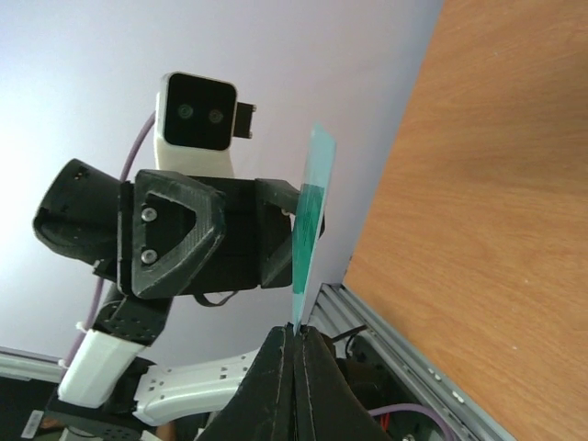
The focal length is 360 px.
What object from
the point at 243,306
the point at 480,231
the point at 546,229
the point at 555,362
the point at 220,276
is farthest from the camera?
the point at 243,306

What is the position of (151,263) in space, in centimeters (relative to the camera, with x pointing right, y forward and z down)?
(-6.9, 17.6, 2.2)

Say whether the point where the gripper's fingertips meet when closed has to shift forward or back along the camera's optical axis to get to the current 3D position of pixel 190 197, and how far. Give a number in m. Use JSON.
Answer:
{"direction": "forward", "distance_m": 0.051}

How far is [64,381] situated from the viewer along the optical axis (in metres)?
0.408

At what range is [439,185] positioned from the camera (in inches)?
19.64

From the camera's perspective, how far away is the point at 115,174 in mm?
643

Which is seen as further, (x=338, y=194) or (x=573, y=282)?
(x=338, y=194)

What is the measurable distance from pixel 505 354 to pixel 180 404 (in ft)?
1.188

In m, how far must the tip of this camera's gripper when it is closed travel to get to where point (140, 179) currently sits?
0.128

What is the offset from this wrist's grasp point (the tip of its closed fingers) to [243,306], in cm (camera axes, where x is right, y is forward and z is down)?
(-9.9, 65.8, 15.1)

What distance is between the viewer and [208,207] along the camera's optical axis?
0.442 feet

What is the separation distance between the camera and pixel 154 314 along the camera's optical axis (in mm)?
300

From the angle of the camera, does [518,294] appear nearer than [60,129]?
Yes

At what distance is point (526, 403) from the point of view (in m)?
0.295

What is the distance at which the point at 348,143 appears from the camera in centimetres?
73.8

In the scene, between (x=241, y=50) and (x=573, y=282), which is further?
(x=241, y=50)

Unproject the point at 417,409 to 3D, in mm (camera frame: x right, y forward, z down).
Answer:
(137, 388, 208)

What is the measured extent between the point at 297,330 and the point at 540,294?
0.314 m

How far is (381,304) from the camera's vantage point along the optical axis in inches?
21.47

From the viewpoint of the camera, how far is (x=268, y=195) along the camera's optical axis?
0.207 m

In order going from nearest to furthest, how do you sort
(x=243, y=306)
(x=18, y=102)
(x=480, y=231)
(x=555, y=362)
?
(x=555, y=362)
(x=480, y=231)
(x=18, y=102)
(x=243, y=306)

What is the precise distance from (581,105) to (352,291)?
0.429 meters

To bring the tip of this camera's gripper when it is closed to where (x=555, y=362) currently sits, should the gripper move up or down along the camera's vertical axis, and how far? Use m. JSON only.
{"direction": "down", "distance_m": 0.081}

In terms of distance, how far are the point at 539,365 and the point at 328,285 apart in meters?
0.496

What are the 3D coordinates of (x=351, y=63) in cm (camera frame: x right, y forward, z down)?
(11.9, 71.4, -30.6)

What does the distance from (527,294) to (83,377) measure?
46.0 cm

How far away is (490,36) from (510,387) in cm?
44.7
